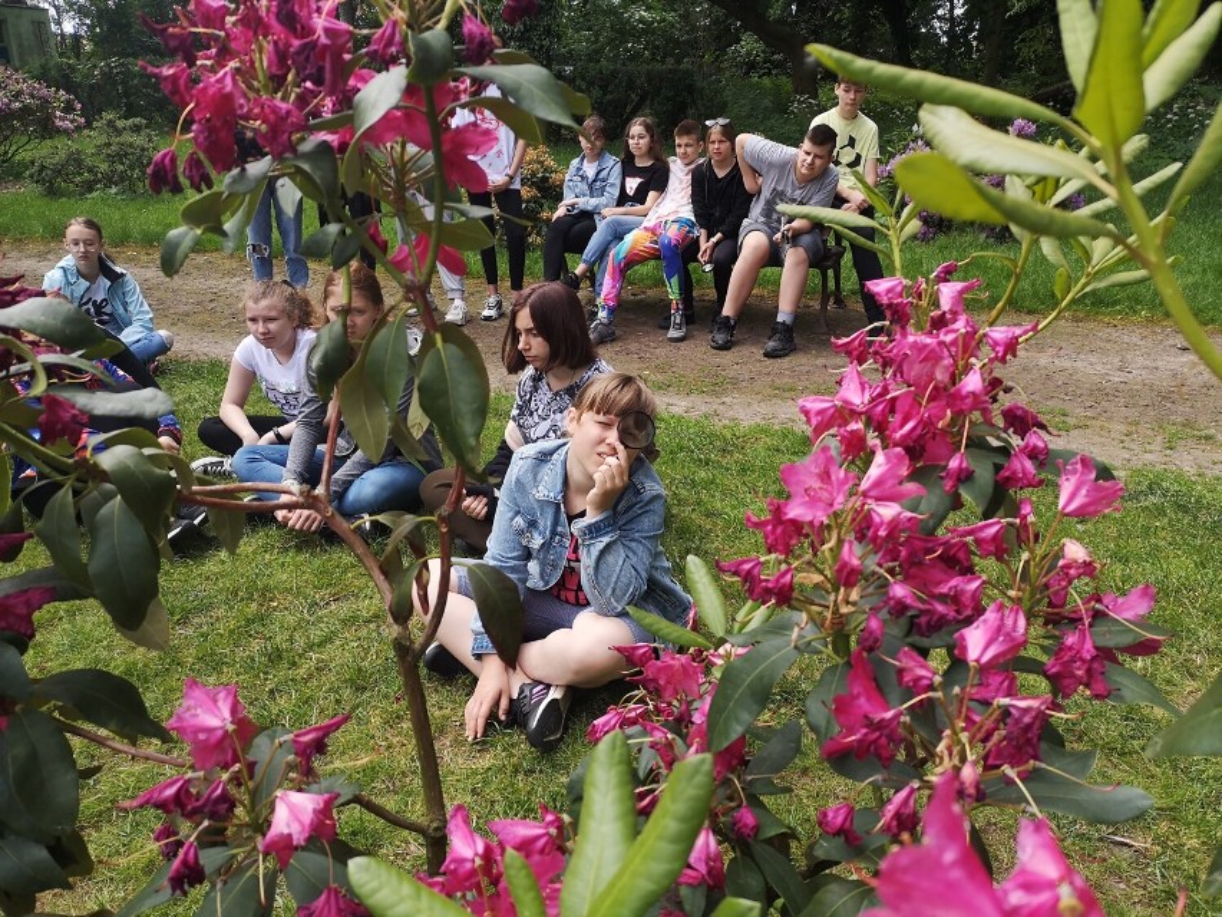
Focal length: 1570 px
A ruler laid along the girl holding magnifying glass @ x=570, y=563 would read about 3.2 feet.
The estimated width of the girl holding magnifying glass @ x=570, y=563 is 2.2 feet.
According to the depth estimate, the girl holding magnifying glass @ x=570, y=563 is 14.2 feet from the camera.
